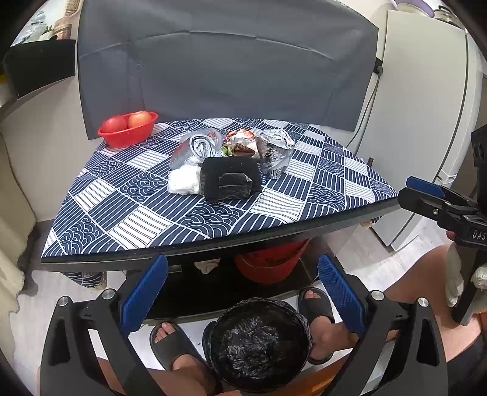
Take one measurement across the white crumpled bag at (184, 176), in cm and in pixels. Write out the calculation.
Real size ~ 5.5 cm
Endpoints: (184, 164), (184, 195)
Size in the image = 195 - 164 = 31 px
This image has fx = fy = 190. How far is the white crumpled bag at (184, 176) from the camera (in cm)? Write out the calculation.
Depth = focal length * real size / size in the image = 190 * 5.5 / 31 = 33.7 cm
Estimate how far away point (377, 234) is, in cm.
91.8
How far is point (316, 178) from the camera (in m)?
0.420
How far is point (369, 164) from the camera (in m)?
0.867
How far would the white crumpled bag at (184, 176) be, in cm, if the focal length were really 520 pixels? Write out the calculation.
Depth = focal length * real size / size in the image = 520 * 5.5 / 31 = 92.3 cm
